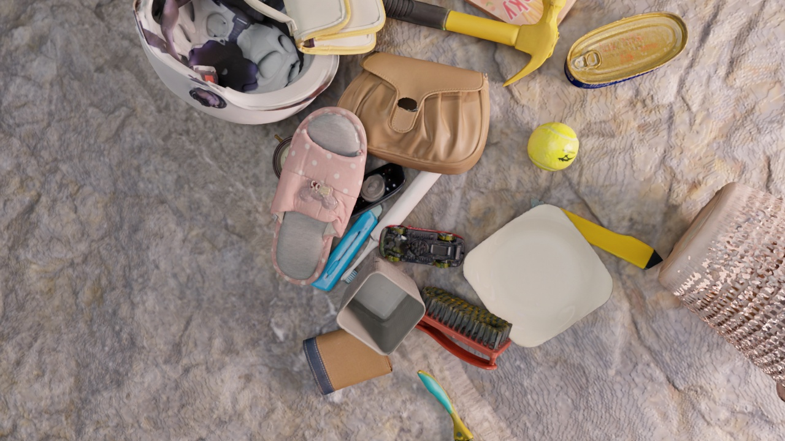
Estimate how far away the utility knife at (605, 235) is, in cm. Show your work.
Edge pixels: (560, 209), (661, 258)
Physical size across the view ≈ 15.4 cm
Size in the image = √((661 − 560)² + (258 − 209)²) = 112 px
Focal length ≈ 560 px
Distance = focal length × physical size ÷ size in the image = 560 × 15.4 ÷ 112 = 77.0 cm
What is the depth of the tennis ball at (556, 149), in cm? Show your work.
Edge pixels: (527, 146), (579, 146)
Physical size across the view ≈ 6.9 cm
Size in the image = 579 − 527 = 52 px
Distance = focal length × physical size ÷ size in the image = 560 × 6.9 ÷ 52 = 74.3 cm
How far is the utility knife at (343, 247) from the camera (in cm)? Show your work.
Edge pixels: (379, 205), (321, 289)
Physical size across the view ≈ 15.2 cm
Size in the image = √((379 − 321)² + (289 − 205)²) = 102 px
Distance = focal length × physical size ÷ size in the image = 560 × 15.2 ÷ 102 = 83.5 cm
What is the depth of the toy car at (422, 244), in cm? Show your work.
Edge pixels: (379, 241), (464, 252)
Physical size across the view ≈ 12.1 cm
Size in the image = √((464 − 379)² + (252 − 241)²) = 86 px
Distance = focal length × physical size ÷ size in the image = 560 × 12.1 ÷ 86 = 78.8 cm
